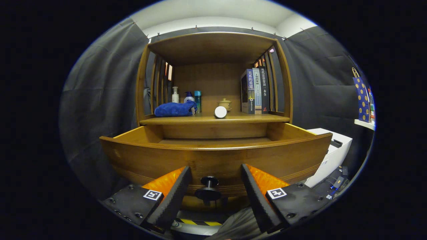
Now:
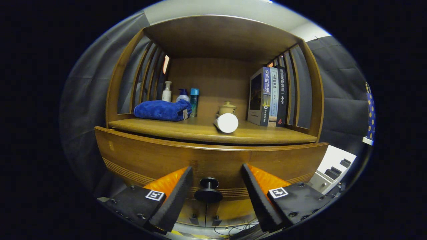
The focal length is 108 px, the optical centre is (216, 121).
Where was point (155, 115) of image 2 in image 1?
[172, 113]
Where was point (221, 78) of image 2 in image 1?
[217, 80]
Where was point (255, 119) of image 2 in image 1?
[245, 109]
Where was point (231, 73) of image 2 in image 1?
[224, 75]
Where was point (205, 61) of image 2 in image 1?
[202, 67]
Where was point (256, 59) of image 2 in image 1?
[244, 60]
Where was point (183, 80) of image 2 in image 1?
[187, 84]
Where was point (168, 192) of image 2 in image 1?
on the gripper
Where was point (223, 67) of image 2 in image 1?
[217, 70]
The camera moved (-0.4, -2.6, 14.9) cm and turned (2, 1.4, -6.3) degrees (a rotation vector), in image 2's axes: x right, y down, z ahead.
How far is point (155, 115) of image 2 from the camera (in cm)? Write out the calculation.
Match in image 1: (172, 113)
Lens distortion: too large to triangulate
Estimated depth ≈ 28.5 cm
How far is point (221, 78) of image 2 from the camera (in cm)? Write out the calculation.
Match in image 1: (217, 80)
Lens distortion: too large to triangulate
Estimated depth ≈ 55.6 cm
